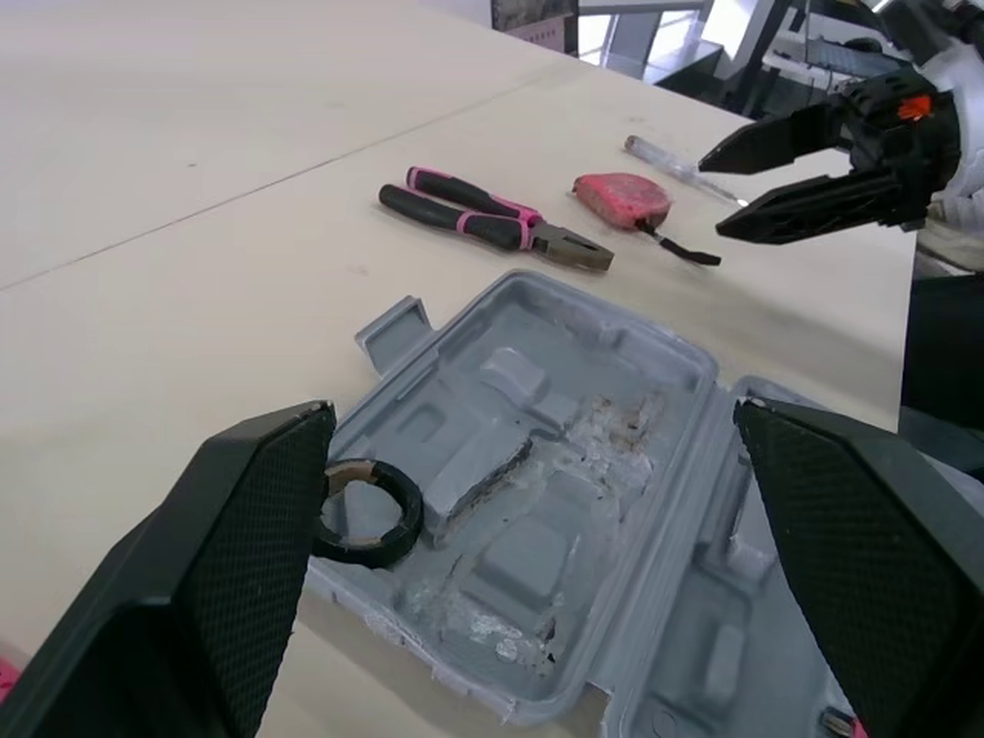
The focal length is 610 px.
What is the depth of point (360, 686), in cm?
18.1
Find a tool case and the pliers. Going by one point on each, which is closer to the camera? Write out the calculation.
Tool case: pixel (595, 549), depth ≈ 22.3 cm
Pliers: pixel (497, 222), depth ≈ 38.6 cm
Comparison: 22.3 < 38.6
Closer to the camera: tool case
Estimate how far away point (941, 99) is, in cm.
28.2
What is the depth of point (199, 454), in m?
0.074
